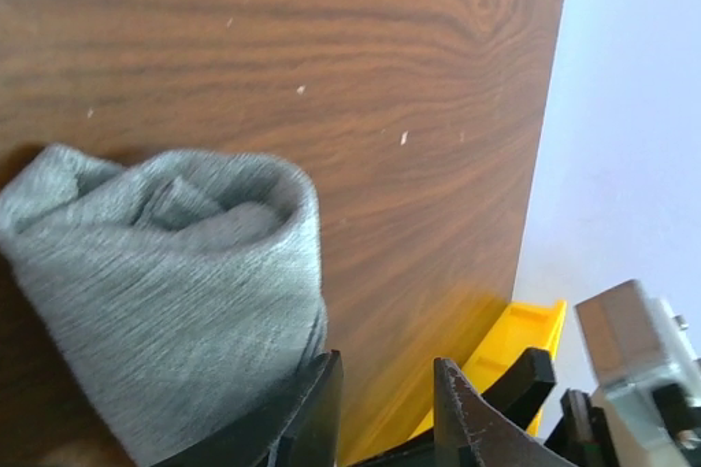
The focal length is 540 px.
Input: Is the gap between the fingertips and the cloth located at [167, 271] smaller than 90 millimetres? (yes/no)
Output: Yes
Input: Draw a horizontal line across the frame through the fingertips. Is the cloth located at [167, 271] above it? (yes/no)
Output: Yes
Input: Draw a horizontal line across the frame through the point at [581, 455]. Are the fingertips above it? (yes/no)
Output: Yes
